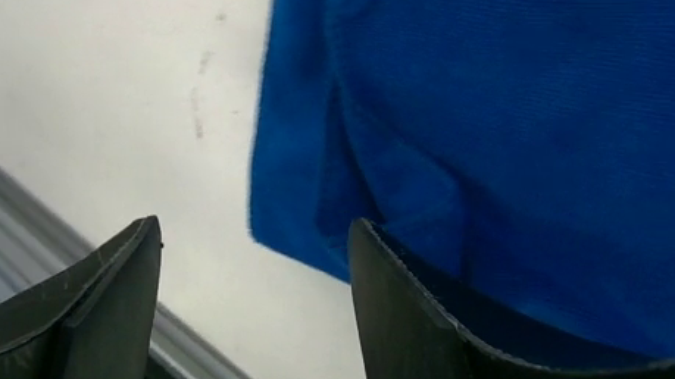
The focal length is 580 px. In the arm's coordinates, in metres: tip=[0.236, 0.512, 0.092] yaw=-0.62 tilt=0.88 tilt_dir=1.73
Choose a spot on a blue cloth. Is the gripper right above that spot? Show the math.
Blue cloth: pixel (490, 69)
Spot straight below the gripper: (379, 173)
Error right in the picture ≈ 0.033 m
Error up in the picture ≈ 0.038 m
Picture right, in the arm's axes = (cos(yaw), sin(yaw)) = (cos(-0.62), sin(-0.62)) = (0.814, -0.581)
Picture up, in the arm's axes = (-sin(yaw), cos(yaw)) = (0.581, 0.814)
Move = error right * picture right + error up * picture up = 0.033 * (0.814, -0.581) + 0.038 * (0.581, 0.814) = (0.049, 0.012) m
Target = tip + move = (0.236, 0.512) + (0.049, 0.012) = (0.285, 0.524) m
Distance to move = sqrt(0.049^2 + 0.012^2) = 0.050 m
Lined up (within 0.02 m)? 0.050 >= 0.02, so no
